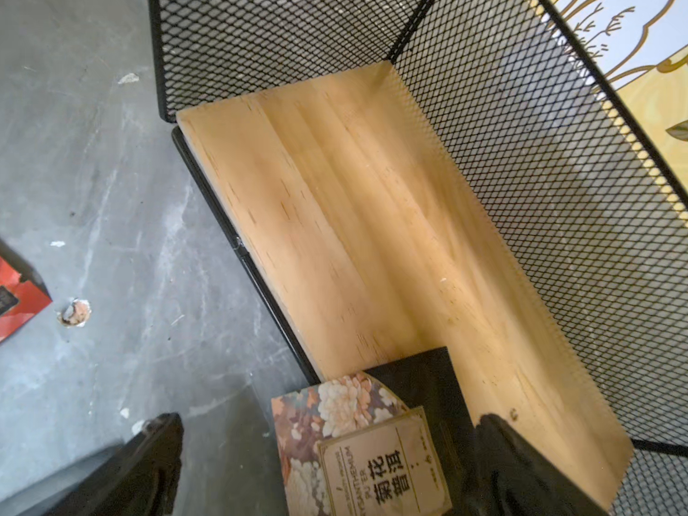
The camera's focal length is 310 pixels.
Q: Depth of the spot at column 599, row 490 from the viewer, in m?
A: about 0.189m
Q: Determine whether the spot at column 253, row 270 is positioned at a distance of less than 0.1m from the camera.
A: no
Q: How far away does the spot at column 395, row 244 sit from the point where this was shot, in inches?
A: about 7.0in
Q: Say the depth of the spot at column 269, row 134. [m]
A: about 0.165m
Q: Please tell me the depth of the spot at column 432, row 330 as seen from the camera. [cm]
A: about 16.9cm
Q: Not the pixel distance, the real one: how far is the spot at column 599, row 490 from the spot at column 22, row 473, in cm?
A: about 27.6cm
